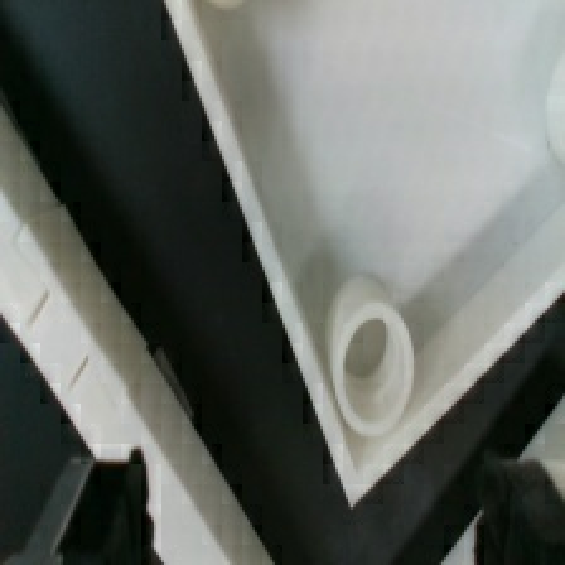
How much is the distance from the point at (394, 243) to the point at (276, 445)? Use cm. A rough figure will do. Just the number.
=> 8
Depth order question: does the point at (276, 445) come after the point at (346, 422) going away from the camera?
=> yes
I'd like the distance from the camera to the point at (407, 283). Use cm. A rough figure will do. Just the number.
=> 18
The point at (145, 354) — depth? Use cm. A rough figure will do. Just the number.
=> 18
